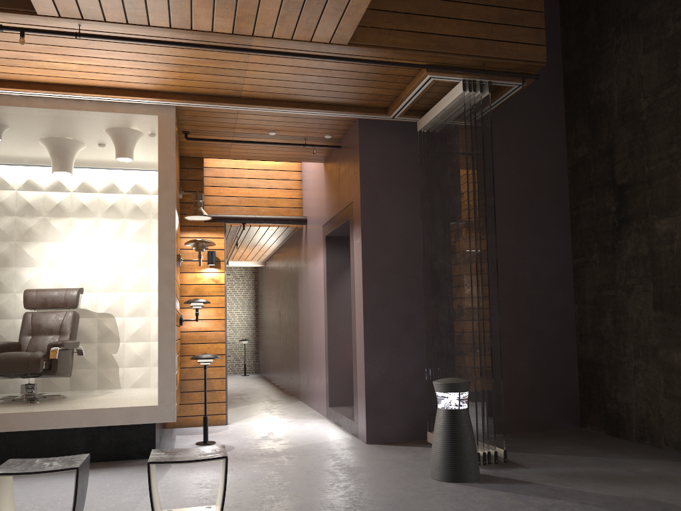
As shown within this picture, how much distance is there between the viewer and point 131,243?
652cm

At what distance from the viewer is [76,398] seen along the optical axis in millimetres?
5538

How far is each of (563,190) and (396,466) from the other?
3434mm

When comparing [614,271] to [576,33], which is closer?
[614,271]

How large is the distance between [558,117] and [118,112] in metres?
4.35

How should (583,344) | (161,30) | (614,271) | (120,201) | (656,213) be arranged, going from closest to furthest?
(161,30) < (656,213) < (614,271) < (583,344) < (120,201)

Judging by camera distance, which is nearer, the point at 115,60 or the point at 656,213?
the point at 115,60

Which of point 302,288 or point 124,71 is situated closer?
point 124,71

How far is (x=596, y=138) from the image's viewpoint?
18.8ft

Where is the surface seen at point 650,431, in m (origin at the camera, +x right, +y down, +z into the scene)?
(2.66, 1.26, 5.05)

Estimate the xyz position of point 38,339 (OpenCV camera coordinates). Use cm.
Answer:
(-295, 53, 576)

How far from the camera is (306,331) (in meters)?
8.23

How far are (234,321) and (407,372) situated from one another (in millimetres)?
9497

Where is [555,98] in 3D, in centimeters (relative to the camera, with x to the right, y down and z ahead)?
(226, -196, 619)

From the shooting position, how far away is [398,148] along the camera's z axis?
18.7 feet

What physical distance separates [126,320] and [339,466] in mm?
3151

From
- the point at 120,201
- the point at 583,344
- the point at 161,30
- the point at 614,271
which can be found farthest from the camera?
the point at 120,201

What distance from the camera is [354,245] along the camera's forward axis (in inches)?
228

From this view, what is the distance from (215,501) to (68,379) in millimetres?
3321

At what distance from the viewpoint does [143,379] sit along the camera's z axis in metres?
6.43

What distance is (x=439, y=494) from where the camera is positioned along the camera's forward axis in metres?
3.76

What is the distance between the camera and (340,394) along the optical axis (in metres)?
6.96

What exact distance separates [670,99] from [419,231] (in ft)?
7.72
